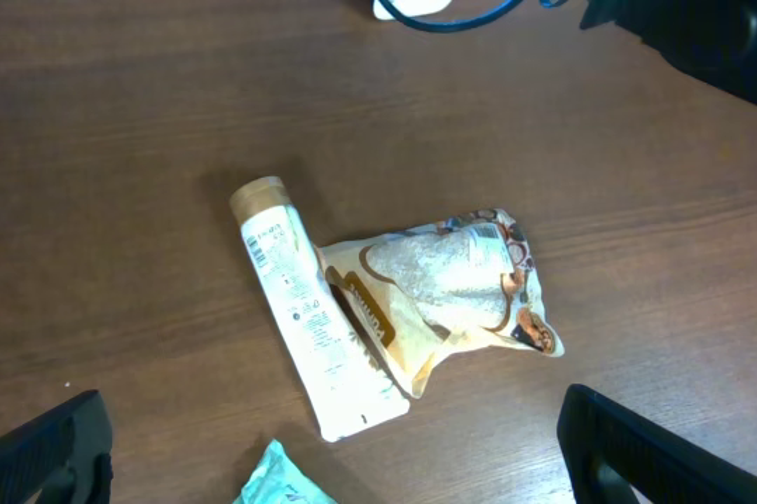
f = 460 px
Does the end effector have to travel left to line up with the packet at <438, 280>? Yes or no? no
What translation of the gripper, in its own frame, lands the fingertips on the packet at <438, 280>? right 8.5 cm, then down 11.8 cm, then forward 26.5 cm
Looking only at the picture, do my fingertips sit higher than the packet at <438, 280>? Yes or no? no
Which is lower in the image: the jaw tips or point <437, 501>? point <437, 501>
